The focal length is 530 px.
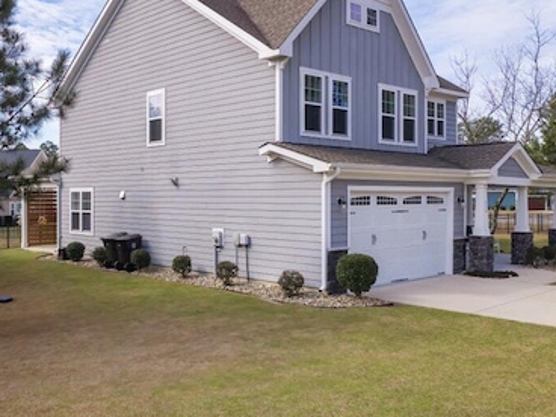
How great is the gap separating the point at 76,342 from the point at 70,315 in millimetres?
2208

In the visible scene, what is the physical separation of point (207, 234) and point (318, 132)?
413 cm

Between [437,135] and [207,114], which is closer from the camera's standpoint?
[207,114]

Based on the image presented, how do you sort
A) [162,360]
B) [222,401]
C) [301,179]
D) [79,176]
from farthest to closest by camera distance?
[79,176], [301,179], [162,360], [222,401]

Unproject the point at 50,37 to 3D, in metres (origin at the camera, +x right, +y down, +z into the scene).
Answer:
(-7.92, -5.99, 17.37)

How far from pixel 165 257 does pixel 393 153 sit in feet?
24.4

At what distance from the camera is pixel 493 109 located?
41733mm

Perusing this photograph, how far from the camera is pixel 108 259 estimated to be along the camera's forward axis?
54.1 feet

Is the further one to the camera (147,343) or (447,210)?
(447,210)

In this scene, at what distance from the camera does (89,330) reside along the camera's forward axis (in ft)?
28.9

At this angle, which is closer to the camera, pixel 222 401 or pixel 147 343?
pixel 222 401

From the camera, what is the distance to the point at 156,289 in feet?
42.4

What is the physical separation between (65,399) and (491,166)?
532 inches

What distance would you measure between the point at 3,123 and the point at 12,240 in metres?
19.1

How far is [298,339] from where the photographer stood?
28.0 ft

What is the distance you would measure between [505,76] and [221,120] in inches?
1299

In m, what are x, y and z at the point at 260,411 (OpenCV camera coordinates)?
(-0.20, 2.06, 5.45)

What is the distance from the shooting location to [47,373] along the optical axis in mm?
6378

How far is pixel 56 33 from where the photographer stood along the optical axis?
18.1m

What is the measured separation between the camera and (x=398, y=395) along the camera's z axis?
6.14 m

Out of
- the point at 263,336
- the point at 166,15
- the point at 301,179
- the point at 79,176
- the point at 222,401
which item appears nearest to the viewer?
the point at 222,401

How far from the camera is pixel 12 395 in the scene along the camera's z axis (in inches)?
220

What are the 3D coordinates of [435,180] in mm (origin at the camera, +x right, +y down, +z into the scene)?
(4266, -787, 15373)
